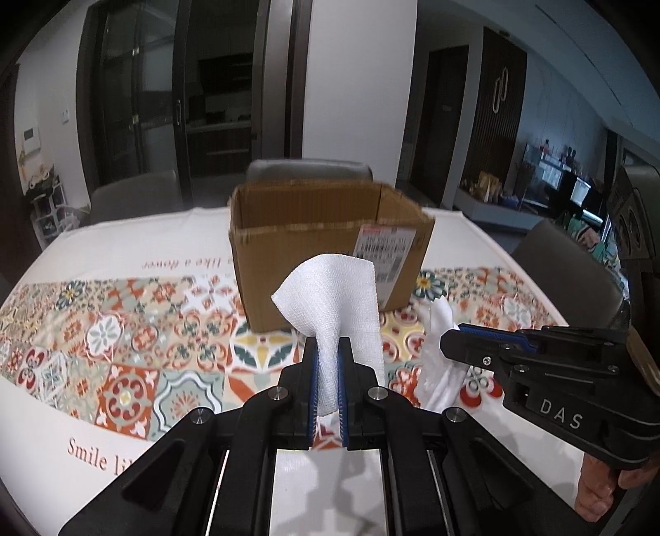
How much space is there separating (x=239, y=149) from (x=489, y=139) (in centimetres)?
292.5

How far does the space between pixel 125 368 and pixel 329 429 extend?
10.71 inches

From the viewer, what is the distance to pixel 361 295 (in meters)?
0.146

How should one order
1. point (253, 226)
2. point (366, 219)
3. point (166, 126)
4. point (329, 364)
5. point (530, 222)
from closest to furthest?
point (329, 364)
point (253, 226)
point (366, 219)
point (166, 126)
point (530, 222)

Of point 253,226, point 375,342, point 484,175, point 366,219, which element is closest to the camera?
point 375,342

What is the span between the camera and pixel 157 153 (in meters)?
1.199

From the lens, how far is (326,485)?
18.0cm

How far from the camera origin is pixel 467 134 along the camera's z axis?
1945 mm

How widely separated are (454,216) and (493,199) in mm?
1919

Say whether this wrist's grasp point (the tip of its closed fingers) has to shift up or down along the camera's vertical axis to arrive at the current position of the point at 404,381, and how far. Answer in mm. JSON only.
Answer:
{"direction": "down", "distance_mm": 86}

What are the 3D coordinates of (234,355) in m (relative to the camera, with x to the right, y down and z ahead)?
(-0.114, 0.092, 0.289)

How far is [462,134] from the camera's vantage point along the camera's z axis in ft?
6.689

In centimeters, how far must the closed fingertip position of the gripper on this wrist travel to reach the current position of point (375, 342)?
2.8

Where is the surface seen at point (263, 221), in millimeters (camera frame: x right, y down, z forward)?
(-95, -88, 366)

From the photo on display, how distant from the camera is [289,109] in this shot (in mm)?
1138

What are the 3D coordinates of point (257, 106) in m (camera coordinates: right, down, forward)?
(-0.434, -1.077, 1.261)

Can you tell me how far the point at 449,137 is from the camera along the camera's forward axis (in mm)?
2293

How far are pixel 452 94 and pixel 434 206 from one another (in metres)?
1.417

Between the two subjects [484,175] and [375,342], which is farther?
[484,175]

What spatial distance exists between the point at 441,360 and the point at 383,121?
1.425 metres

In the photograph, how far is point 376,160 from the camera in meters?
1.347

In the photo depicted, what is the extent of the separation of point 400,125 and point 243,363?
1.451m

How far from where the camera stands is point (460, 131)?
81.13 inches

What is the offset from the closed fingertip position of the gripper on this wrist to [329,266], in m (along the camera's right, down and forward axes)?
(0.001, -0.042, 0.009)

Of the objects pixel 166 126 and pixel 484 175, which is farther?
pixel 484 175

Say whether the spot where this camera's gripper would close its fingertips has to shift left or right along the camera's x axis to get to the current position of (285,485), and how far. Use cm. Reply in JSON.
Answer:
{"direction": "left", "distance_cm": 3.8}

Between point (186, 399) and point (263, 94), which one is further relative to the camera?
point (263, 94)
